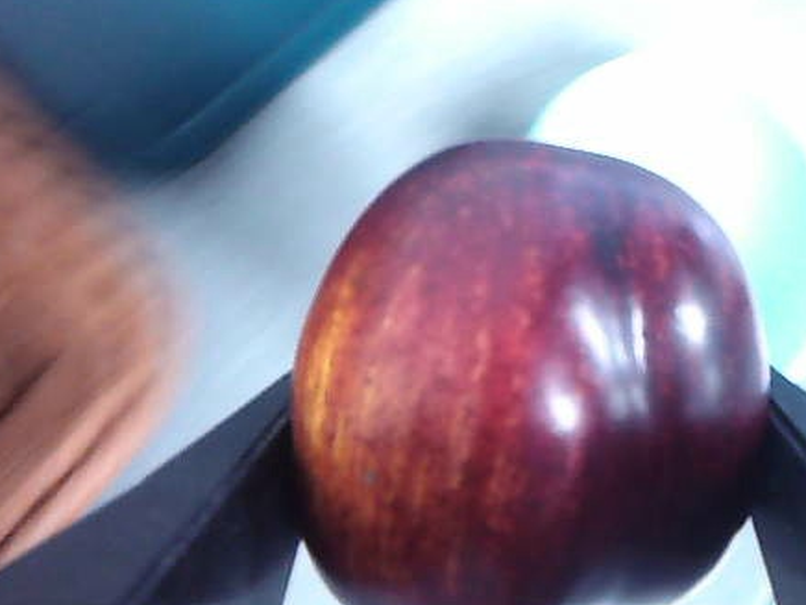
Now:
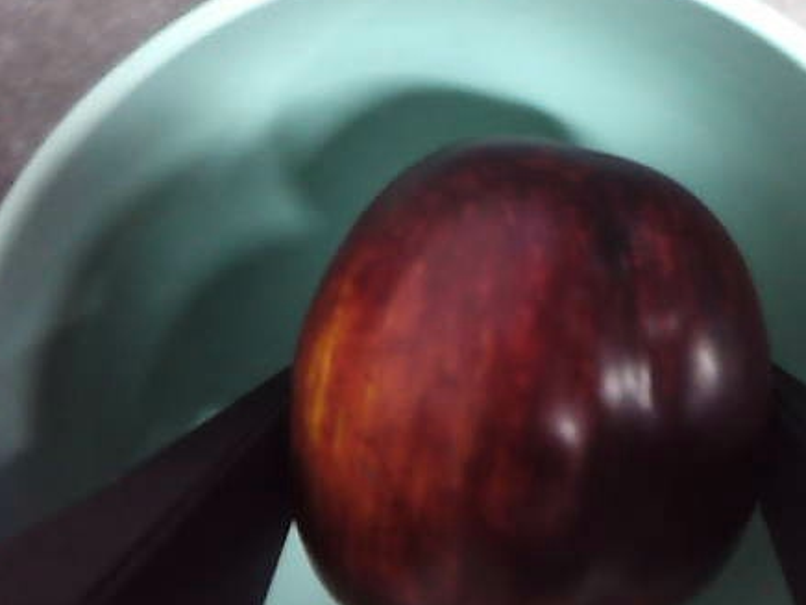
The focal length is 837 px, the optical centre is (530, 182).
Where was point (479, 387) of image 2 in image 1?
moved
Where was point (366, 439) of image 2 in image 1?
moved
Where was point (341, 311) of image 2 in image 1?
on the gripper
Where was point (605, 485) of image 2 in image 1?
moved
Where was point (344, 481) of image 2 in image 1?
moved
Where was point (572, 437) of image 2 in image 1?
moved
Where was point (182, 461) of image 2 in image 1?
on the gripper
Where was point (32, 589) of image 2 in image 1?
on the gripper
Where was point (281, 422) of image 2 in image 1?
on the gripper
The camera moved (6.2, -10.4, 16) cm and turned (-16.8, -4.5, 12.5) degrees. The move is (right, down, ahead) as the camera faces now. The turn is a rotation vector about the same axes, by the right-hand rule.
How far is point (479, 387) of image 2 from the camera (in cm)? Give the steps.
Same point in image 1: it moved, so can't triangulate
Estimated depth ~ 8.2 cm
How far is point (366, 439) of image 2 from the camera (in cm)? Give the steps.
Same point in image 1: it moved, so can't triangulate
Estimated depth ~ 8.4 cm
